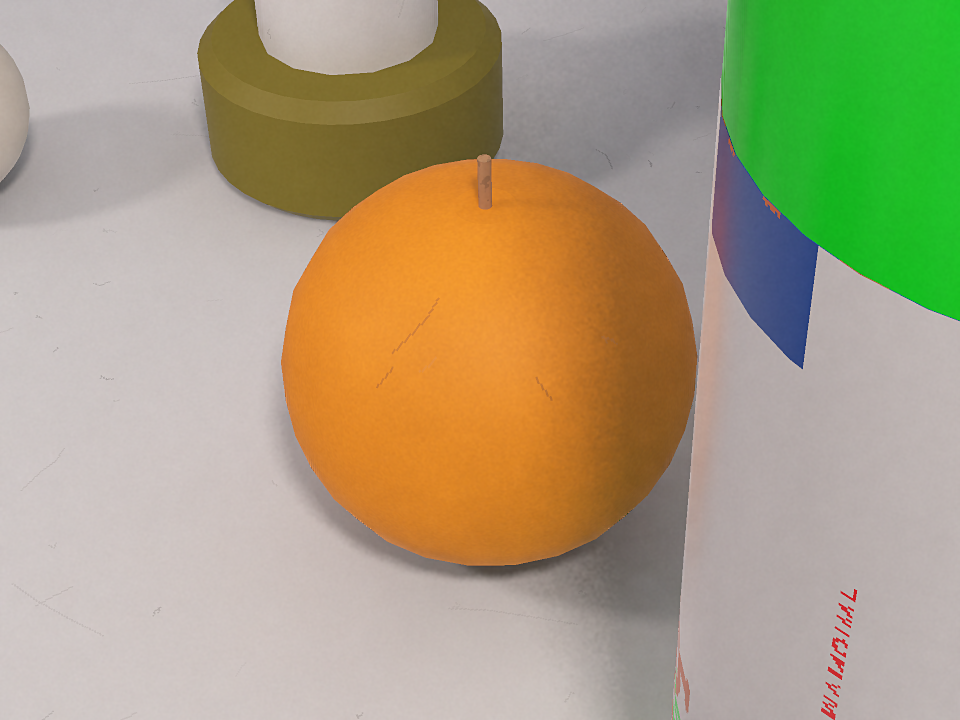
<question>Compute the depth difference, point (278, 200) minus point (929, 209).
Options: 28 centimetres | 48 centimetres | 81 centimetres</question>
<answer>28 centimetres</answer>
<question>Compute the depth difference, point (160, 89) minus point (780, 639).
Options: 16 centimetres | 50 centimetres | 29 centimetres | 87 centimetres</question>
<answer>29 centimetres</answer>
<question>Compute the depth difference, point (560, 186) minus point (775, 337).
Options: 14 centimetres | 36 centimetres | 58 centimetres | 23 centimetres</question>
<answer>14 centimetres</answer>
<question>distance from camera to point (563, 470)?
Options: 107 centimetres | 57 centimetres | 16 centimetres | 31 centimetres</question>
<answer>31 centimetres</answer>
